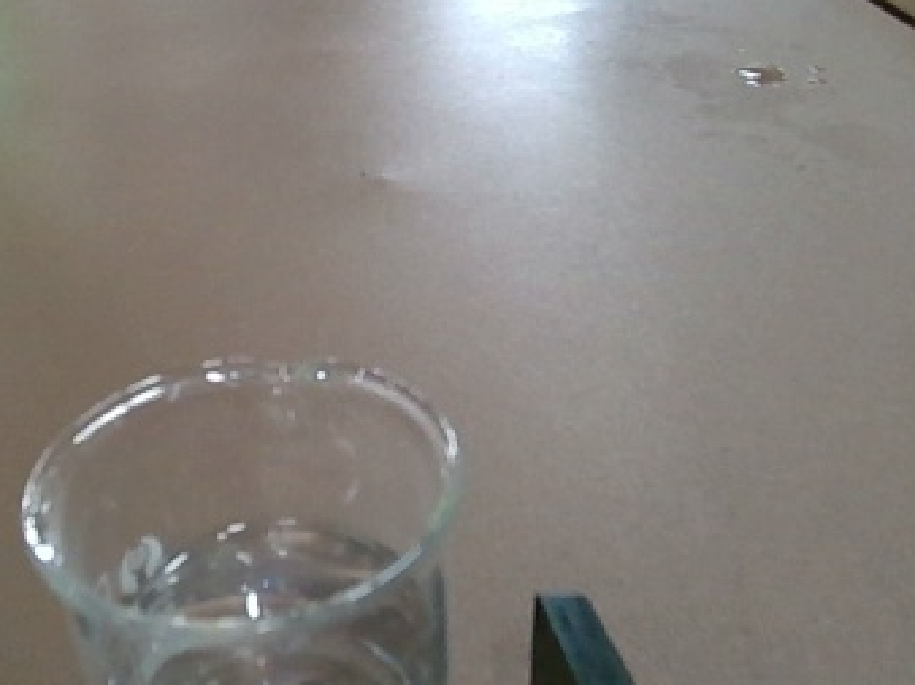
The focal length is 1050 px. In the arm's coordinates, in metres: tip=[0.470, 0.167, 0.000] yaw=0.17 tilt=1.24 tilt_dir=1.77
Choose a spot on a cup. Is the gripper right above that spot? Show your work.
Cup: pixel (234, 526)
Spot straight below the gripper: (243, 660)
Gap right in the image ≈ -0.003 m
Gap up in the image ≈ 0.030 m
Image right, in the arm's axes = (cos(yaw), sin(yaw)) = (cos(0.17), sin(0.17)) = (0.986, 0.169)
Image up, in the arm's axes = (-sin(yaw), cos(yaw)) = (-0.169, 0.986)
Move = gap right × image right + gap up × image up = -0.003 × (0.986, 0.169) + 0.030 × (-0.169, 0.986) = (-0.008, 0.029) m
Goal = tip + move = (0.470, 0.167) + (-0.008, 0.029) = (0.462, 0.196) m
Length of the move = √((-0.008)² + 0.029²) = 0.030 m
Lined up (within 0.02 m)? 0.030 ≥ 0.02, so no
